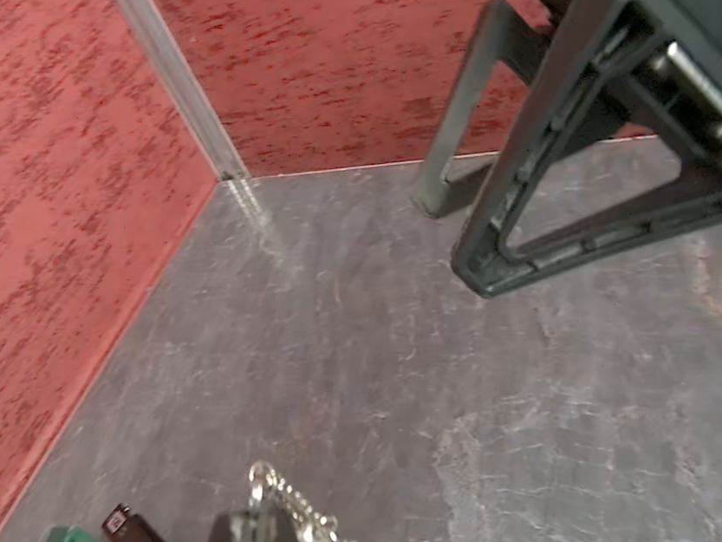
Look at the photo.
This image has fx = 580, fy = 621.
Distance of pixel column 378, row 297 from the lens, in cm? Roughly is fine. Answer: around 62 centimetres
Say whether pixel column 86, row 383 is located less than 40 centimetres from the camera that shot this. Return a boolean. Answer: false
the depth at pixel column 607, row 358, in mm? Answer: around 503 millimetres
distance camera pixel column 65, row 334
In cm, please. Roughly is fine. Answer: around 68 centimetres
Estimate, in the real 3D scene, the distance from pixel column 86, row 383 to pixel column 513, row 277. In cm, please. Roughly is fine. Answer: around 67 centimetres
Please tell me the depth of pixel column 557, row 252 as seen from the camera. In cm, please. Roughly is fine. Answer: around 17 centimetres
